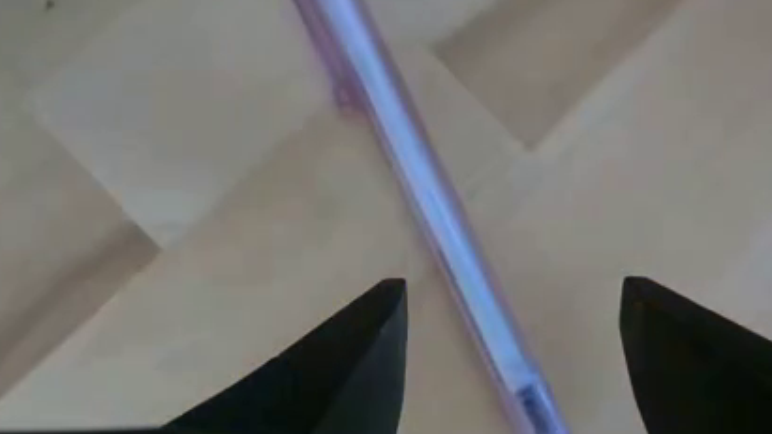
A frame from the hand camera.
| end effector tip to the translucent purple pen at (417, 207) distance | 3.3 cm |
